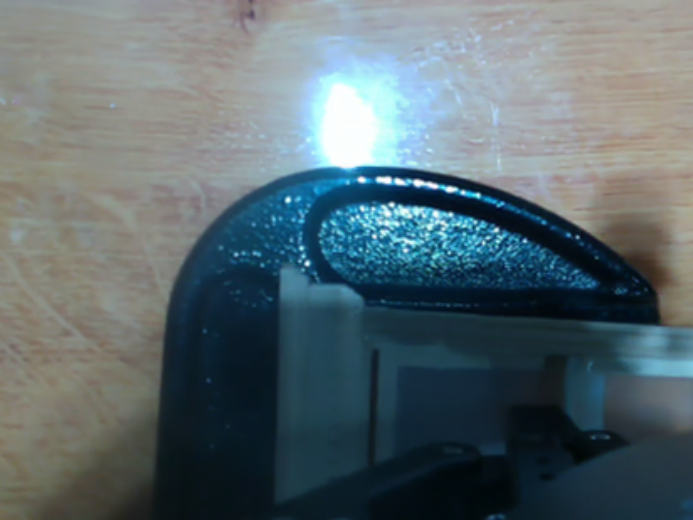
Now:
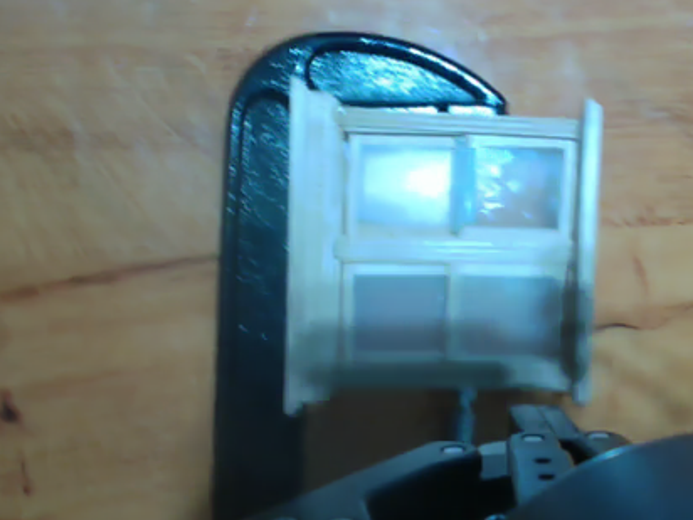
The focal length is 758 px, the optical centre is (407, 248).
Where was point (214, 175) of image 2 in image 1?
[144, 402]
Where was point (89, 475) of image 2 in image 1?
out of view
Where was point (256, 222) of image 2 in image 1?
[216, 499]
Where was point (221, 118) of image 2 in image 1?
[160, 306]
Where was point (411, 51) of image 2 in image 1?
[492, 203]
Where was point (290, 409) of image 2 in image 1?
out of view
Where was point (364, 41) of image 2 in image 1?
[411, 185]
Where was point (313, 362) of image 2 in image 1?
out of view
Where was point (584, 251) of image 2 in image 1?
out of view
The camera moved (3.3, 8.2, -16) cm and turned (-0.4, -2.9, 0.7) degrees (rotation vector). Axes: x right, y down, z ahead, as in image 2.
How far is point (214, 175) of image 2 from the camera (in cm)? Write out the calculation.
Match in image 1: (144, 402)
Lens distortion: small
Corrected for the turn = (144, 402) rotated by (0.4, 2.9, -0.7) degrees = (188, 397)
Shift in y = 397 − 175 = 222 px
Pixels from centre = 397 − 248 = 149 px
Depth = (focal length × move down − pixels from centre × move ahead) / shift = (758 × 8.2 − 149 × (-16)) / 222 = (6215.6 − (-2384)) / 222 = 8599.6 / 222 = 38.7 cm
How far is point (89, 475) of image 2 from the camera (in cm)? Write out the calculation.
Match in image 1: out of view, so can't triangulate
Estimated depth ≈ 39.5 cm
